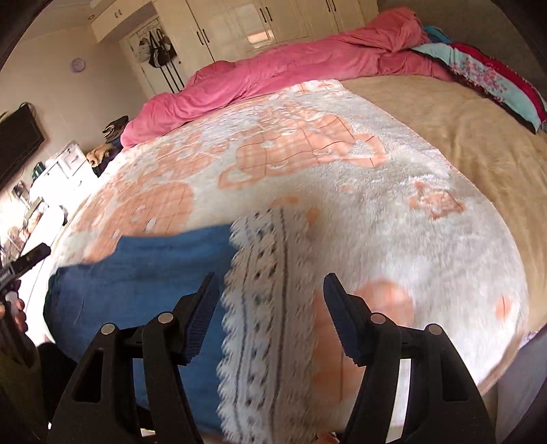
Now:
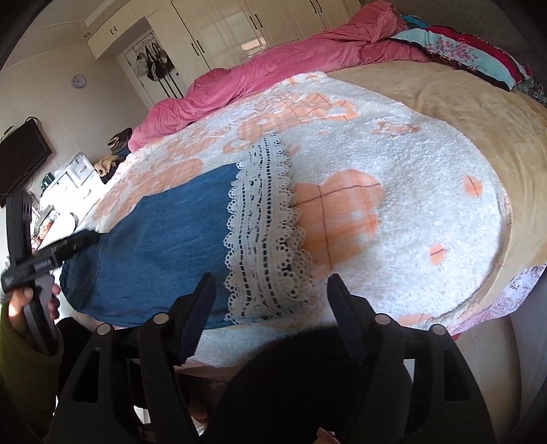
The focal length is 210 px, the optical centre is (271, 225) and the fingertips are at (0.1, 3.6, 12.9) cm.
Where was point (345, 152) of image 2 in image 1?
[380, 244]
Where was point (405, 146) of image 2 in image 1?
[449, 242]
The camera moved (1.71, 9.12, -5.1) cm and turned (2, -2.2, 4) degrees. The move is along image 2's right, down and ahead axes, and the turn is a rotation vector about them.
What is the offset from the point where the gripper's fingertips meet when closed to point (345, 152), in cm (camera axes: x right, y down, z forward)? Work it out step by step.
In image 1: (380, 244)
Lens distortion: too large to triangulate
Depth by eye ≈ 20.6 cm
Right of the camera ≈ 8.0 cm
Down from the camera ≈ -7.8 cm
Offset = (right, down, depth) - fingertips = (8.0, -7.8, 20.6) - (0.1, 3.6, 12.9) = (7.9, -11.4, 7.7) cm
Would the fingertips close on that exact spot? no
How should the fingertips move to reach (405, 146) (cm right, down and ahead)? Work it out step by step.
In image 1: (449, 242)
Lens distortion: too large to triangulate
Depth by eye ≈ 17.7 cm
Right of the camera ≈ 14.2 cm
Down from the camera ≈ -8.3 cm
Offset = (right, down, depth) - fingertips = (14.2, -8.3, 17.7) - (0.1, 3.6, 12.9) = (14.1, -11.9, 4.8) cm
Would the fingertips close on that exact spot? no
